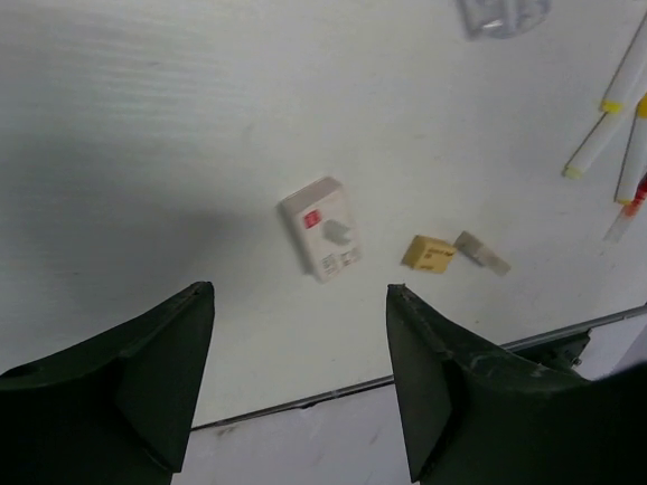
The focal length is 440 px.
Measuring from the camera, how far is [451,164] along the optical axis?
10.94 inches

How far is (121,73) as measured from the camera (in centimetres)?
16.2

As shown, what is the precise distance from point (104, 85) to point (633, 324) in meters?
0.744

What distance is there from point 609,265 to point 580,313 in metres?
0.071

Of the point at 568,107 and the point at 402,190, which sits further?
the point at 568,107

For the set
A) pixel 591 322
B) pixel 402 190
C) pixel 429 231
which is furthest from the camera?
pixel 591 322

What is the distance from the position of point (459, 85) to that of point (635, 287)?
49.5 cm

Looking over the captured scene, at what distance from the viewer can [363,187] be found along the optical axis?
25.1 centimetres

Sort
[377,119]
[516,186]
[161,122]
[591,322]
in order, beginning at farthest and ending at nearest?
[591,322]
[516,186]
[377,119]
[161,122]

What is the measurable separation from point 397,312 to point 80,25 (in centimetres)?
14.3

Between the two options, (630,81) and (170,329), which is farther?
(630,81)

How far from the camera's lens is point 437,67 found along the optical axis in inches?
9.14

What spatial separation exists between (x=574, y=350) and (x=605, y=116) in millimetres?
341

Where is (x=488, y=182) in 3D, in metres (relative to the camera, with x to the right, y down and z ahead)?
(0.114, -0.041, 0.305)

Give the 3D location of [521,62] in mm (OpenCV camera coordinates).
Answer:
(117, -107, 261)

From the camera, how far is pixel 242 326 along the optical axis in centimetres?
26.2

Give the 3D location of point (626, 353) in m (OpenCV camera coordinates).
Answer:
(0.488, 0.180, 0.711)

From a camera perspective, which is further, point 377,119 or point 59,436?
point 377,119

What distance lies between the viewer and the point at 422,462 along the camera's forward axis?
100 millimetres

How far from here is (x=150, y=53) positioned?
0.534 feet

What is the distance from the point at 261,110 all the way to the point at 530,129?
0.196 meters

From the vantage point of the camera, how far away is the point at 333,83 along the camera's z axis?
0.207m

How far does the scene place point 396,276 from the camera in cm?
31.1
